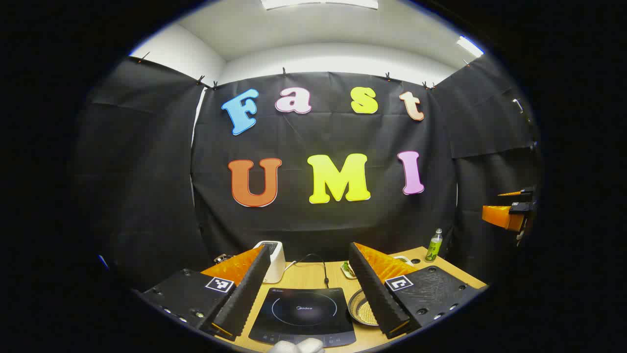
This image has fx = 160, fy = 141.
If I'm looking through this camera, how far away is the green bottle seen at (x=434, y=244)?
Around 47.1 centimetres.
If I'm looking through this camera, how far away is the spot at pixel (x=439, y=164)?
Around 77.2 centimetres.
If I'm looking through this camera, how far away is the spot at pixel (x=281, y=61)?
Around 85.6 centimetres.
If I'm looking through this camera, how far away is the spot at pixel (x=332, y=150)?
Around 81.3 centimetres.
If I'm looking through this camera, how far away is the spot at pixel (x=413, y=233)?
Around 77.1 centimetres.
